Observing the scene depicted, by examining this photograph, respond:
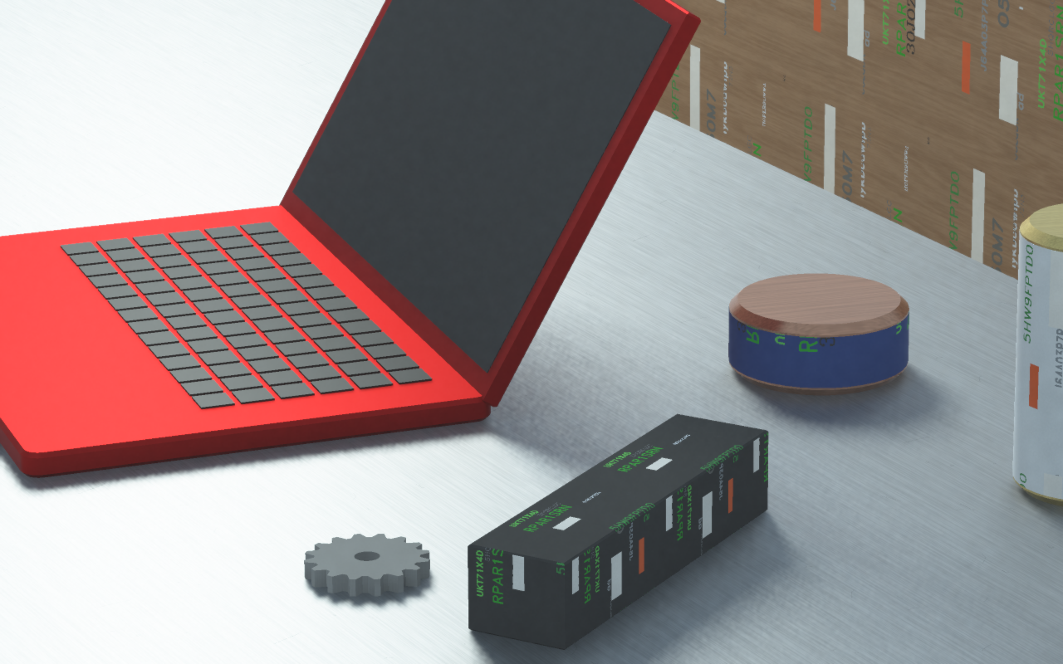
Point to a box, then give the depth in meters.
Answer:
[616, 531], 1.835 meters

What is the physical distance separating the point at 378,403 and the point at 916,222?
3.056 ft

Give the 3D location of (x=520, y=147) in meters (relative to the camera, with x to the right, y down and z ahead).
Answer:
(-0.005, -0.088, 2.135)

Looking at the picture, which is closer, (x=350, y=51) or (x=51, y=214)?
(x=51, y=214)

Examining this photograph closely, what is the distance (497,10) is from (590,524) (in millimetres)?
448

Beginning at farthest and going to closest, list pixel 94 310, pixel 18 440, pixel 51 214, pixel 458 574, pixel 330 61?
pixel 330 61 > pixel 51 214 > pixel 94 310 > pixel 18 440 > pixel 458 574

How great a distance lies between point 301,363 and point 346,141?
0.761ft

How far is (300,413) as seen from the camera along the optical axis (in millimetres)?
2047

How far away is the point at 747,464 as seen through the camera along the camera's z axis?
1934mm

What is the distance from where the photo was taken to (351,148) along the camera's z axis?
2303mm

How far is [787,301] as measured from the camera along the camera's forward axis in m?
2.12

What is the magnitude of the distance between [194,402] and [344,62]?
0.64 m

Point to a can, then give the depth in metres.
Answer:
(818,334), 2.087 metres

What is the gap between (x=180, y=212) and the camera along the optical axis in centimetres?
238.3

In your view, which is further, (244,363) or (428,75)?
(428,75)

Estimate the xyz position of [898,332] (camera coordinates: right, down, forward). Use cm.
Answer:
(17.2, 0.0, 210.8)

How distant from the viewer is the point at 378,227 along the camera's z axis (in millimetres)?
2237

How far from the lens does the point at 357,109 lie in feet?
7.60

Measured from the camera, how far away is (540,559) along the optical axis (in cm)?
180.5
